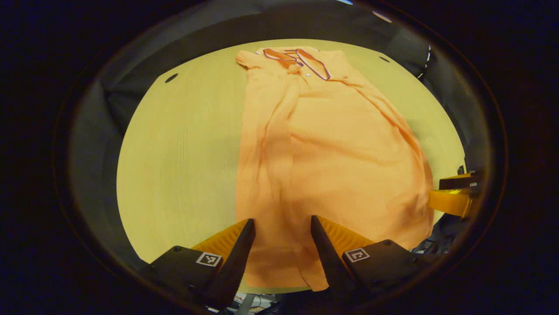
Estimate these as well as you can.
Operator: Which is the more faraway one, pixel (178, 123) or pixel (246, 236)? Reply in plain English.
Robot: pixel (178, 123)
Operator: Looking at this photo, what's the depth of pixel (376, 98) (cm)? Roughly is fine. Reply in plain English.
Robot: I'd estimate 19 centimeters.
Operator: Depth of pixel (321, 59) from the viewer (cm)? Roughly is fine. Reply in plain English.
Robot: It's roughly 23 centimeters from the lens.
